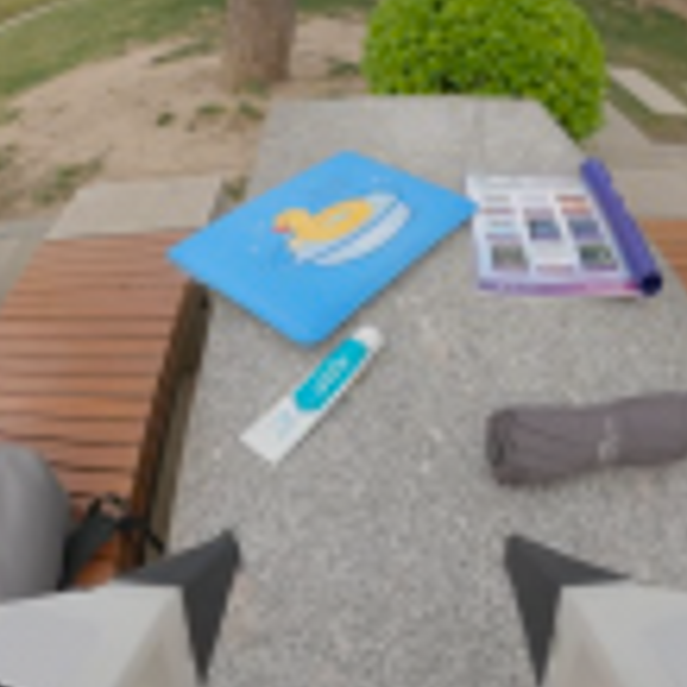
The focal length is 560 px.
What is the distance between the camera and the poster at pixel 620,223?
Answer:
around 657mm
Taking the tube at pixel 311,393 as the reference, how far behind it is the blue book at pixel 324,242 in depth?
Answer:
around 141mm
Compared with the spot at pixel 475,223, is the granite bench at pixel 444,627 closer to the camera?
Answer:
yes
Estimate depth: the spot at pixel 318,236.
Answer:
around 665mm
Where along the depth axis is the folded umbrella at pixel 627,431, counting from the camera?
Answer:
around 422mm
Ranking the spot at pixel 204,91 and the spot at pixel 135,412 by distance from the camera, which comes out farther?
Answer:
the spot at pixel 204,91
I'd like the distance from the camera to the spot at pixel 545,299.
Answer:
around 611mm
